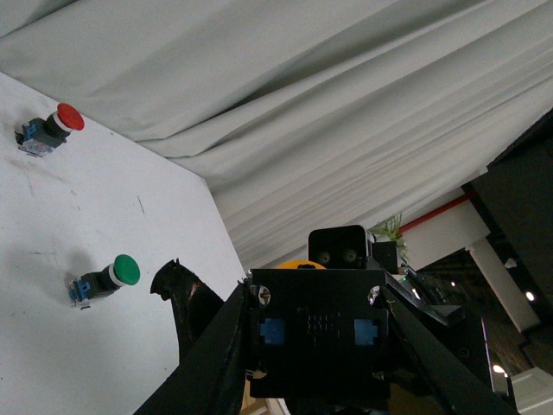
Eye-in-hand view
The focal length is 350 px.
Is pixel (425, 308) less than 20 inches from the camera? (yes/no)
Yes
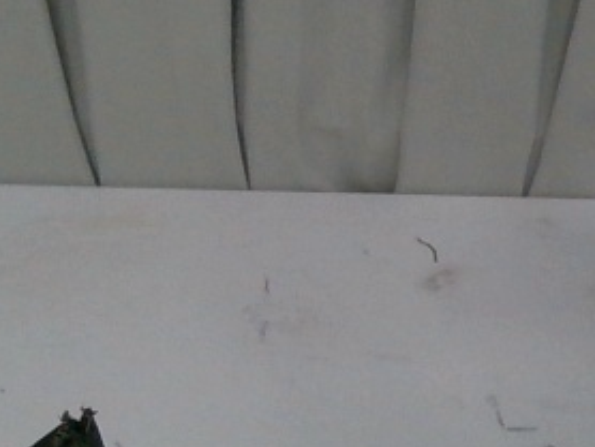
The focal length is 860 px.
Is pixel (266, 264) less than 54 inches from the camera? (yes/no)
Yes
